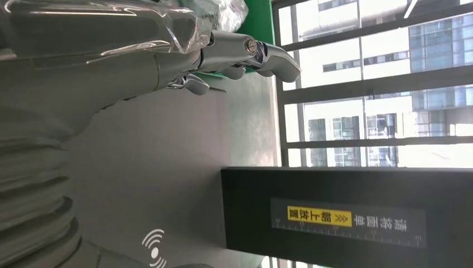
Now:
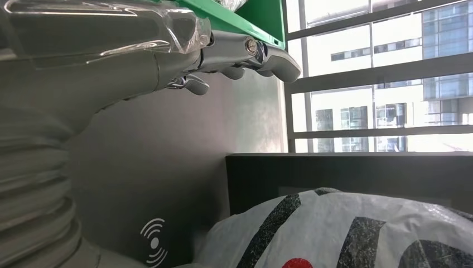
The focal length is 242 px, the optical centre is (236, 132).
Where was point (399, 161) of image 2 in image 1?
[380, 174]
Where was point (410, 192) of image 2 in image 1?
[392, 203]
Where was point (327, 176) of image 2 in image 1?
[316, 188]
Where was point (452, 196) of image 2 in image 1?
[428, 207]
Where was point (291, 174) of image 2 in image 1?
[283, 186]
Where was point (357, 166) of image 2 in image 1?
[343, 179]
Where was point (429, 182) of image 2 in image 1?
[408, 194]
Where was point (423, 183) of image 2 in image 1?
[402, 195]
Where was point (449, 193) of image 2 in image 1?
[426, 204]
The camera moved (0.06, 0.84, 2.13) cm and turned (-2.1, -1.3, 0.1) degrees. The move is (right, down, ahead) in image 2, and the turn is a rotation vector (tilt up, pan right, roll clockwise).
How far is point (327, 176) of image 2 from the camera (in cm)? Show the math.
Match in image 1: (316, 188)
Lens distortion: small
With the camera's turn undone = (316, 188) rotated by (2.1, 1.3, -0.1) degrees = (322, 179)
Parallax in x = 322 - 327 = -5 px, too small to triangulate
Depth by eye ≈ 30.6 cm
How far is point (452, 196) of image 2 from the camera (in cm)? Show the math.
Match in image 1: (428, 207)
Lens distortion: small
With the camera's turn undone = (428, 207) rotated by (2.1, 1.3, -0.1) degrees = (435, 198)
Parallax in x = 435 - 452 = -17 px
Pixels from centre = 435 - 236 = 199 px
Depth = (focal length · move right - pixels from centre · move ahead) / parallax = (242 · 0.06 - 199 · 2.13) / (-17) = (14.52 - 423.87) / (-17) = -409.35 / (-17) = 24.1 cm
